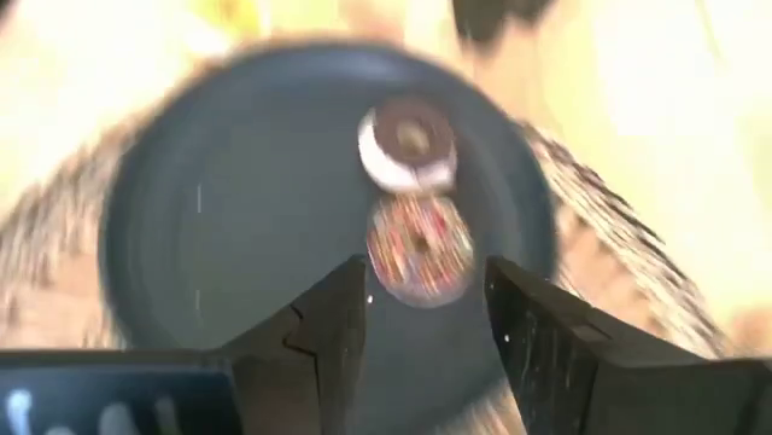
For this image, determine the depth of the round dark plate @ (245, 197). Give it in inches. No need to be exact.

About 7 inches

I'm aiming for the round dark plate @ (245, 197): left or right from here?

Left

